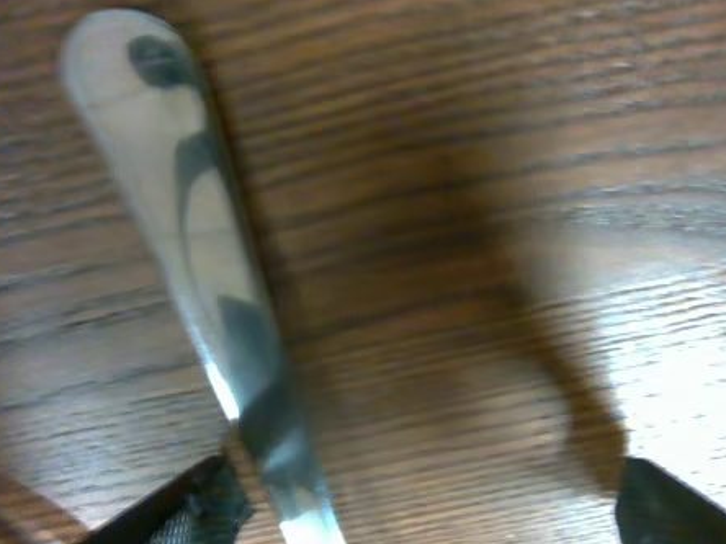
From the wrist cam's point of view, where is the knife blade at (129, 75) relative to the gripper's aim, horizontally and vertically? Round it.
left by 4 centimeters and up by 7 centimeters
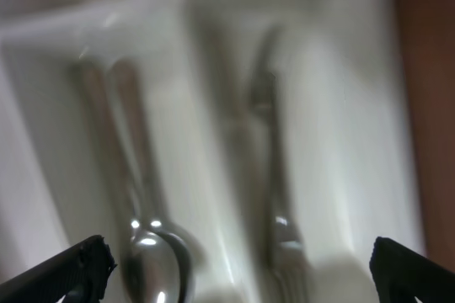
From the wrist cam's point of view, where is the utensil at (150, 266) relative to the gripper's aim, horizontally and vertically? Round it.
left by 7 centimeters and down by 10 centimeters
